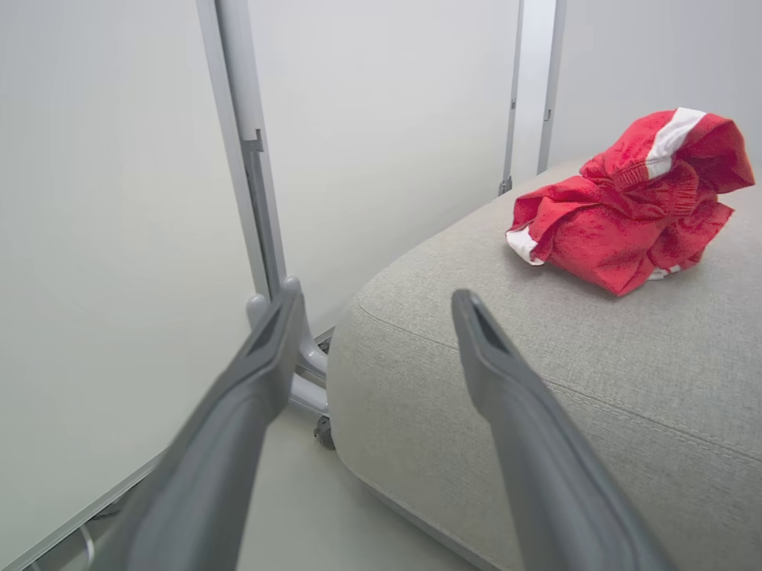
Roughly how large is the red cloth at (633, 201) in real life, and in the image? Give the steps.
True size: about 13.2 cm
Opposite edges: (602, 153), (678, 269)
Size in the image = sqrt((678 - 602)^2 + (269 - 153)^2) = 139 px
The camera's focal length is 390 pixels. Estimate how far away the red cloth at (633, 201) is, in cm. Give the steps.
Depth = focal length * true size / size in the image = 390 * 13.2 / 139 = 37.0 cm
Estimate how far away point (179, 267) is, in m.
0.540
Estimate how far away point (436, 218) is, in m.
1.144
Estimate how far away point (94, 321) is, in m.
0.462
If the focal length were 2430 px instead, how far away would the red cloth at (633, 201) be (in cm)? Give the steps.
Depth = focal length * true size / size in the image = 2430 * 13.2 / 139 = 230.8 cm
